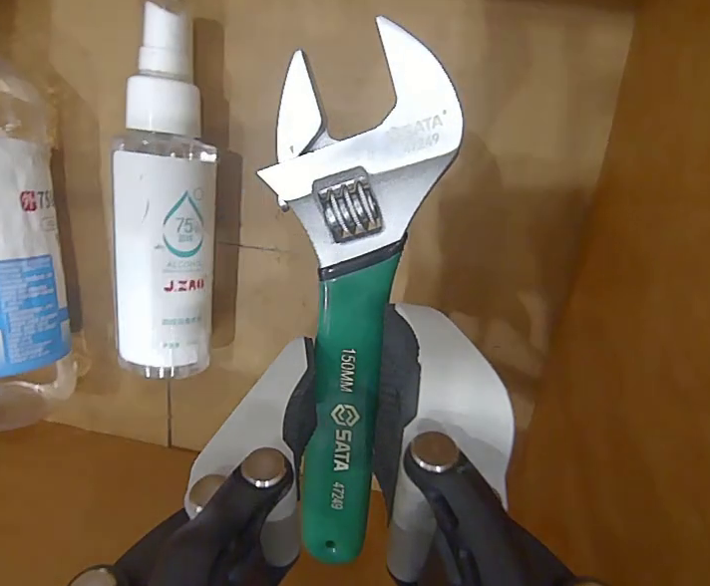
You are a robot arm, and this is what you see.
[request] Give the 3D distance separating the wrench at (360, 167) and the spray bottle at (162, 239). Reply in plain English.
[reply] The spray bottle at (162, 239) lies at a distance from the wrench at (360, 167) of about 10.8cm.
[request] Estimate the distance from the camera to the point at (616, 201). Reply in plain English.
[reply] Seen from the camera, the point at (616, 201) lies at a depth of 16.2cm.
[request] So is the spray bottle at (162, 239) further from the camera than 9cm, would you say?
[reply] Yep.
